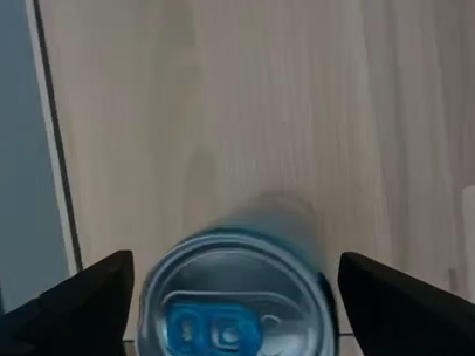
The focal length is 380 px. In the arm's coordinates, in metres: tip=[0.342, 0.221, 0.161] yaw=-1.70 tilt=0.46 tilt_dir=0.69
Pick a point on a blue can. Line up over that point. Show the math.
Blue can: pixel (238, 322)
Spot straight below the gripper: (241, 271)
Gap right in the image: about 0.004 m
Gap up in the image: about -0.009 m
Image right, in the arm's axes = (cos(yaw), sin(yaw)) = (cos(-1.70), sin(-1.70)) = (-0.129, -0.992)
Image up, in the arm's axes = (-sin(yaw), cos(yaw)) = (0.992, -0.129)
Move = gap right * image right + gap up * image up = 0.004 * (-0.129, -0.992) + (-0.009) * (0.992, -0.129) = (-0.009, -0.003) m
New position = tip + move = (0.342, 0.221) + (-0.009, -0.003) = (0.333, 0.218) m
Distance to move = sqrt((-0.009)^2 + (-0.003)^2) = 0.009 m
Lined up to begin with (within 0.02 m)? 0.009 < 0.02, so yes
